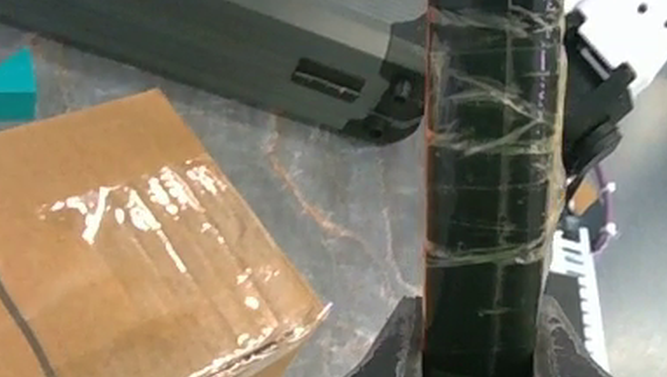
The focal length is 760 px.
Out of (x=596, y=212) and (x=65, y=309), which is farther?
(x=596, y=212)

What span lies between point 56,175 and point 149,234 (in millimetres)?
36

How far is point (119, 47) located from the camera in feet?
1.663

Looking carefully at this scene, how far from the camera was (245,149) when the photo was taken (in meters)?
0.516

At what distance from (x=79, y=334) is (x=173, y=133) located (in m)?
0.086

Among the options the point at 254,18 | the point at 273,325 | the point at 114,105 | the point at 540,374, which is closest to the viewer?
the point at 540,374

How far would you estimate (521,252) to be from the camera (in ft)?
0.327

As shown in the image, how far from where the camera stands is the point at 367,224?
511 millimetres

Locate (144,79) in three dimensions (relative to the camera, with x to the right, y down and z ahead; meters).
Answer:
(-0.118, -0.070, 0.522)

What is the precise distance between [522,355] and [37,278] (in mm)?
190

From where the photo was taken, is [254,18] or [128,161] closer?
[128,161]

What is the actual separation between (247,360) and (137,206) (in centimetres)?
6.6

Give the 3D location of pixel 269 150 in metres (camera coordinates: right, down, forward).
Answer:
(-0.040, -0.025, 0.521)

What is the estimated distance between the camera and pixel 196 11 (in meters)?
0.471

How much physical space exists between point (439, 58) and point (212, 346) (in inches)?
7.36

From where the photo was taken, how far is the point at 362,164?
0.540m

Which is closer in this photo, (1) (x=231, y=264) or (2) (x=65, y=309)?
(2) (x=65, y=309)

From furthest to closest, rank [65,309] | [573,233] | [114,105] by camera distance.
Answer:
1. [573,233]
2. [114,105]
3. [65,309]

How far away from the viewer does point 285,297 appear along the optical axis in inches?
10.98

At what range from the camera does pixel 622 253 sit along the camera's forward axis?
574 mm

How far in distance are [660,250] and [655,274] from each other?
0.029 metres

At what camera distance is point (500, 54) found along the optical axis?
0.093 metres

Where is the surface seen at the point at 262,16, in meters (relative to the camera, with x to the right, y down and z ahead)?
(-0.039, -0.101, 0.465)
